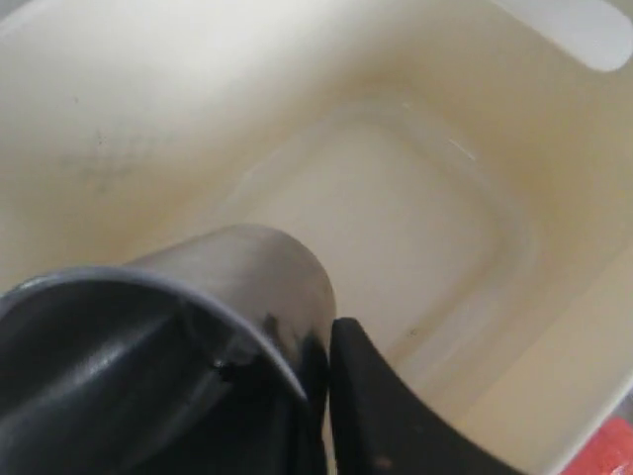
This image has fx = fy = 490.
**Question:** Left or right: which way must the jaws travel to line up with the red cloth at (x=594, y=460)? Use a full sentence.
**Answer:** With respect to the fingers, the red cloth at (x=594, y=460) is located on the right.

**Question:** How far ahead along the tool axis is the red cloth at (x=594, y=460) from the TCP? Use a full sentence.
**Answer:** Along the tool axis, the red cloth at (x=594, y=460) sits beyond the tool tip by 1.1 in.

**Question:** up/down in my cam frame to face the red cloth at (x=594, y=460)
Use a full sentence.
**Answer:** Per the wrist feed, pointing the jaws at the red cloth at (x=594, y=460) needs a move down.

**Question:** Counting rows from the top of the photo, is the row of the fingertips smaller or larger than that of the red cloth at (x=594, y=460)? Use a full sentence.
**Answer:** The row number is smaller for the fingertips.

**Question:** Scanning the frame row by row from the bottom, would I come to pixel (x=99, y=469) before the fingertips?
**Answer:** Yes.

